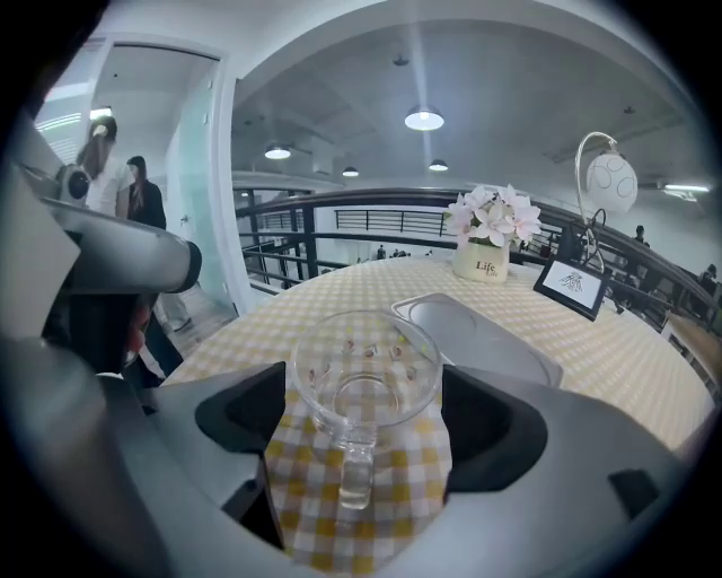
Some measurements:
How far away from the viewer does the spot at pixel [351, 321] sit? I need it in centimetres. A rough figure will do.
It's roughly 20 centimetres from the lens.
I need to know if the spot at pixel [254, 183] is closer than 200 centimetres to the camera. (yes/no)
no
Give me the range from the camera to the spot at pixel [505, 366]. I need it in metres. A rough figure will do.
About 0.11 metres.
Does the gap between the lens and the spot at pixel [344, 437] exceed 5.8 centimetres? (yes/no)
yes
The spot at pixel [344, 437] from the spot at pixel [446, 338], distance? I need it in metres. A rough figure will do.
Straight line: 0.12 metres.
